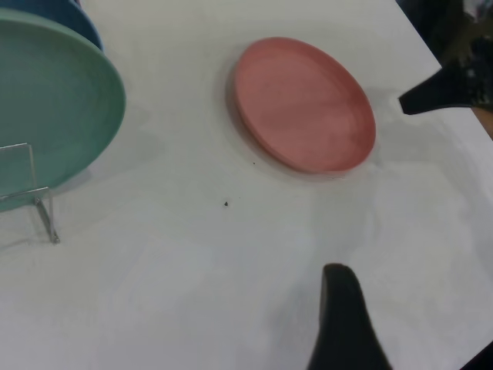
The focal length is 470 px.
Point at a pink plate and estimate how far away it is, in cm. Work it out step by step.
Location: (303, 107)
Opposite edges: (246, 50), (359, 163)
Size in the image = sqrt((359 - 246)^2 + (163 - 50)^2) = 160 px
Real size ≈ 19.8 cm
Depth = focal length * real size / size in the image = 470 * 19.8 / 160 = 58.2 cm
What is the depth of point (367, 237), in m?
0.55
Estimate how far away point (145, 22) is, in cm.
55.5
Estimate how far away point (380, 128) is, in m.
0.66
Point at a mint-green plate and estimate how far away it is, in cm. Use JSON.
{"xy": [62, 92], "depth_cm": 33.0}
